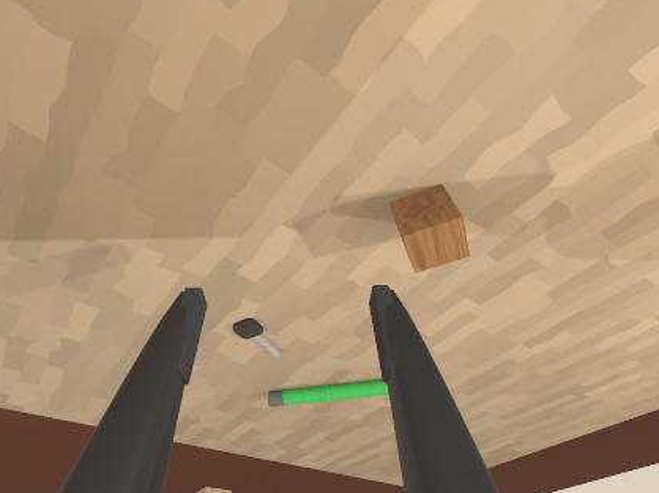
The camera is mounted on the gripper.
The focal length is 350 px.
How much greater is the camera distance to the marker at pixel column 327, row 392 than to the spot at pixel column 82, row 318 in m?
About 0.083 metres further away.
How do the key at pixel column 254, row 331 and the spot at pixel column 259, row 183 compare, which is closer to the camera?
The spot at pixel column 259, row 183 is closer.
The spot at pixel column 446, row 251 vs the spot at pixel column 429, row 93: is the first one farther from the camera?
yes
